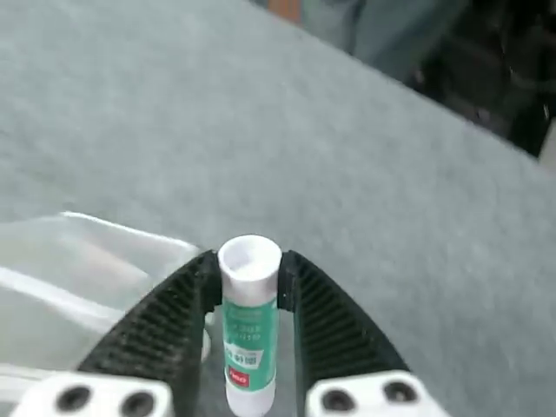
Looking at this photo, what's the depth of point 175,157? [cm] 37.9cm
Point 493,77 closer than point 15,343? No
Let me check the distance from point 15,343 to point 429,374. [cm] 33.2cm
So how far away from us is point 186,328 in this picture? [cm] 9.4cm
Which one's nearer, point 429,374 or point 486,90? Point 429,374
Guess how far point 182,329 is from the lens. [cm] 9.4cm
